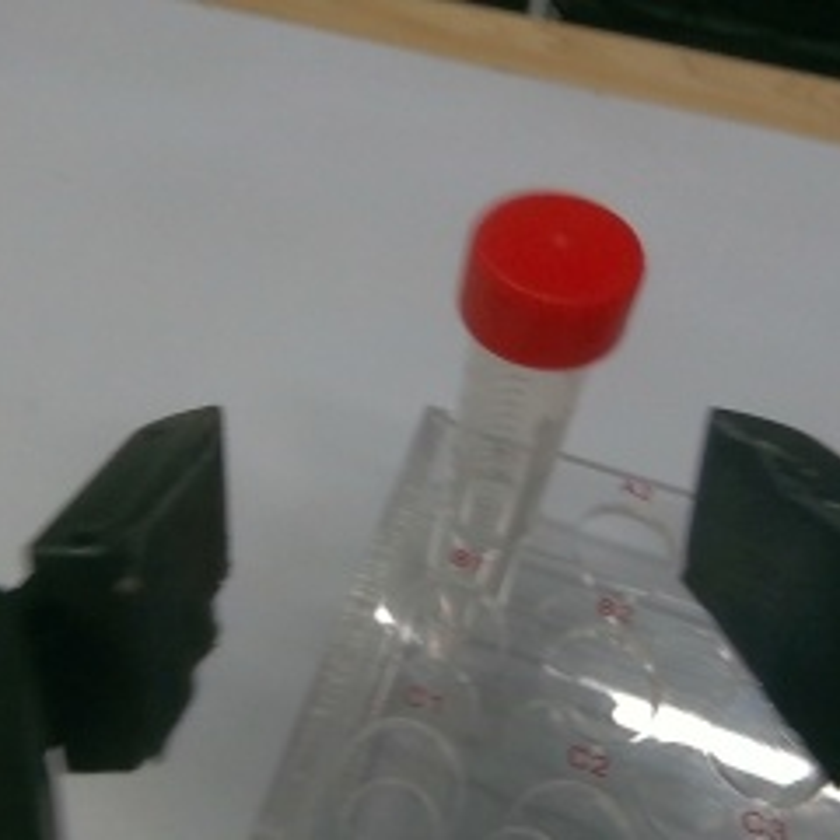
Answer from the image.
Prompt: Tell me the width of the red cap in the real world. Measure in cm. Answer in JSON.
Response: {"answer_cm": 1.9}

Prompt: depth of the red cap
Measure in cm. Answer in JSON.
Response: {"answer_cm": 8.6}

